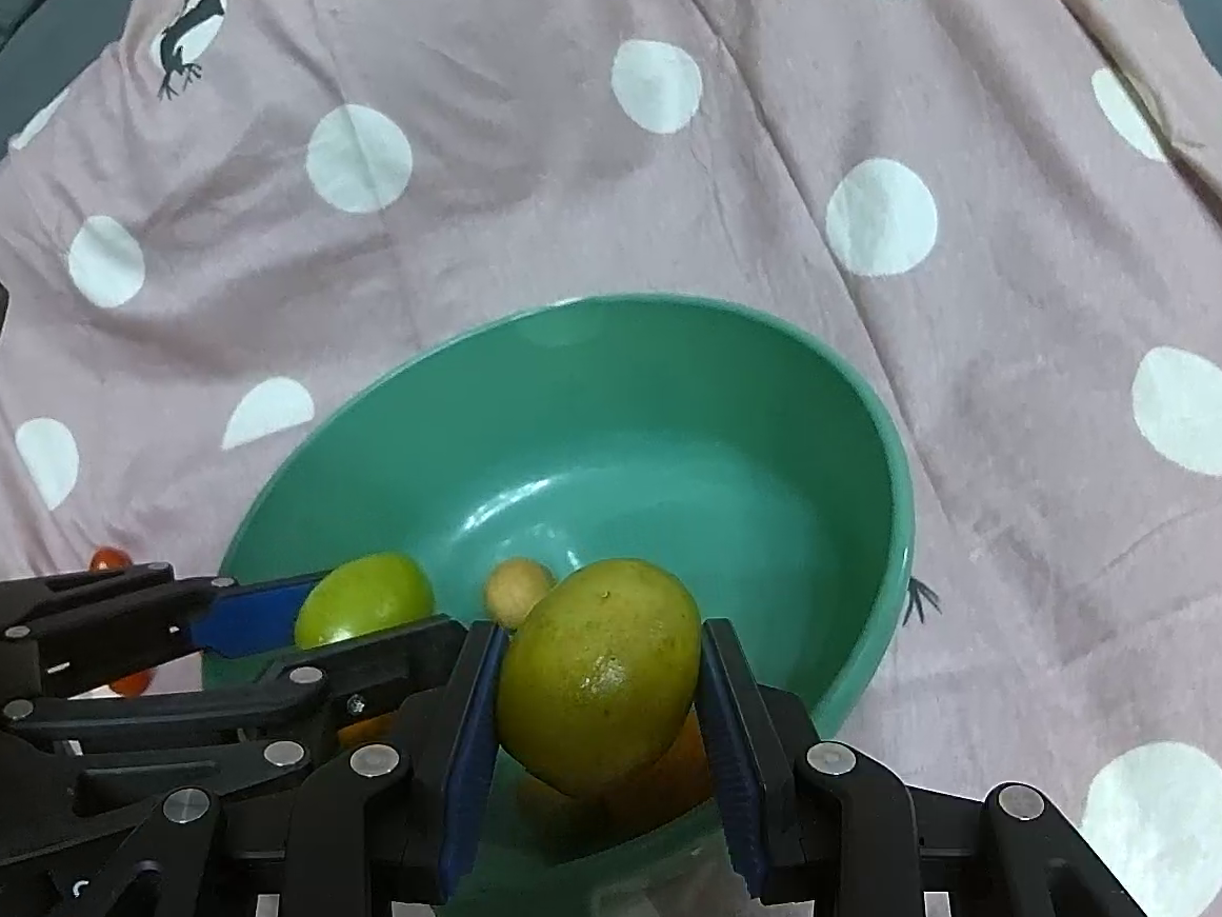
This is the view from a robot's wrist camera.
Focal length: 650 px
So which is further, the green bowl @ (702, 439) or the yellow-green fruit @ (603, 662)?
The green bowl
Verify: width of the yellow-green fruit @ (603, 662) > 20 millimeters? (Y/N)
Y
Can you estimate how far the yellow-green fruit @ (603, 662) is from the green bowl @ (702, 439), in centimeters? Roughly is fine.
About 16 centimeters
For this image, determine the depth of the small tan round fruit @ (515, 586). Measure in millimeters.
About 223 millimeters
